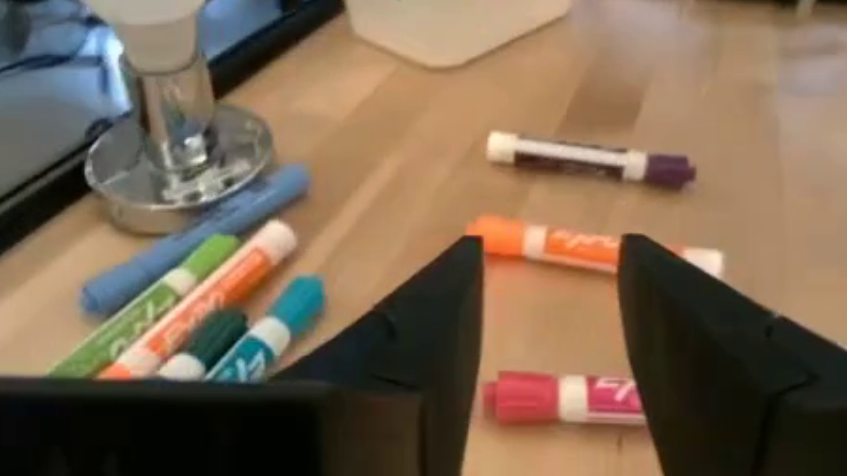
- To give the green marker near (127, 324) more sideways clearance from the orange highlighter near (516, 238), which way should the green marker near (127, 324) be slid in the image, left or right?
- Left.
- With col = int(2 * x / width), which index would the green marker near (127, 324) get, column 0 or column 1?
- Column 0.
